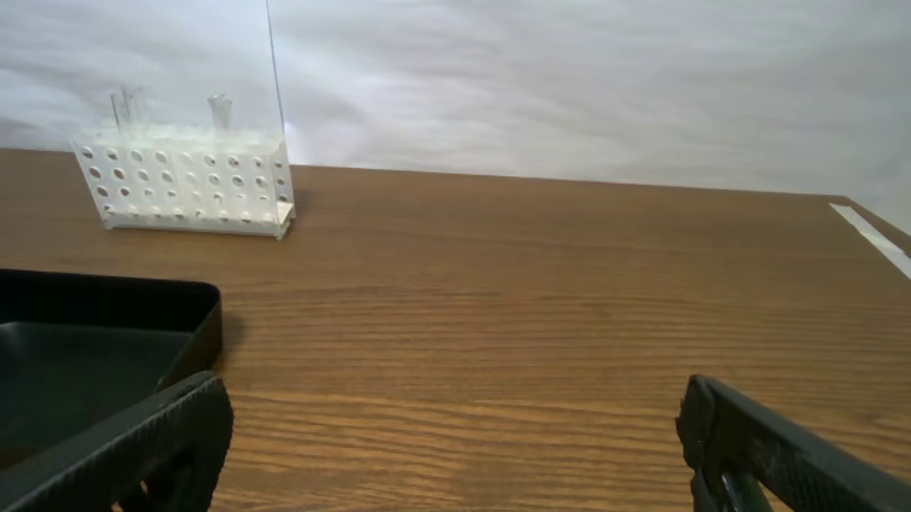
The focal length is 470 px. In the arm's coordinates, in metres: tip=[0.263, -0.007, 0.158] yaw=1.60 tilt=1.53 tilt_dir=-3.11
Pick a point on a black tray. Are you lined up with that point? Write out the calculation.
Black tray: at (106, 336)
Where the gripper would land, going straight down: below the image
Gap right in the image ≈ -0.248 m
Gap up in the image ≈ 0.186 m
Image right, in the arm's axes = (cos(yaw), sin(yaw)) = (cos(1.60), sin(1.60)) = (-0.029, 1.000)
Image up, in the arm's axes = (-sin(yaw), cos(yaw)) = (-1.000, -0.029)
Move = gap right * image right + gap up * image up = -0.248 * (-0.029, 1.000) + 0.186 * (-1.000, -0.029) = (-0.179, -0.253) m
New position = tip + move = (0.263, -0.007) + (-0.179, -0.253) = (0.084, -0.260) m
Length of the move = sqrt((-0.179)^2 + (-0.253)^2) = 0.310 m
Lined up (within 0.02 m)? 0.310 >= 0.02, so no
